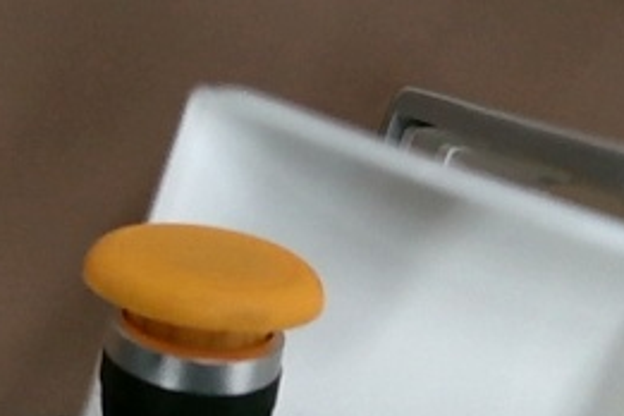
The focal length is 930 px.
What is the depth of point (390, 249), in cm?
23.5
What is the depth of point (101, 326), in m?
0.46
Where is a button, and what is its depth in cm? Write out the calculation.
Pixel: (199, 278)
Edges: (85, 274), (323, 296)
Size in the image = √((323 - 85)² + (296 - 274)²) = 239 px
Actual size ≈ 4.0 cm
Distance from the camera = focal length · actual size / size in the image = 930 · 4.0 / 239 = 15.6 cm
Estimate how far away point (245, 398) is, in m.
0.15
